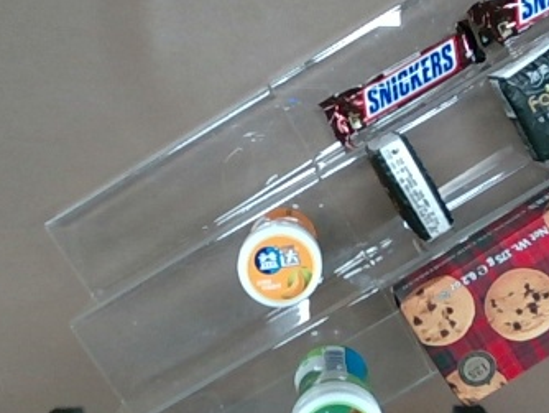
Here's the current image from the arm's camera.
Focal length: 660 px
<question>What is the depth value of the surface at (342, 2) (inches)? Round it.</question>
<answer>22 in</answer>
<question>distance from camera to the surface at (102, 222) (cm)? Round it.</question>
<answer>59 cm</answer>
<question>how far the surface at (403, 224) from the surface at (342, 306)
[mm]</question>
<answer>138 mm</answer>
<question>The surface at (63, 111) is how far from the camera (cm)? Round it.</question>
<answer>58 cm</answer>
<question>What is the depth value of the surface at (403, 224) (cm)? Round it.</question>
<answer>57 cm</answer>
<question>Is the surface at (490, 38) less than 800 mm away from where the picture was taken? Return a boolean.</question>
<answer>True</answer>
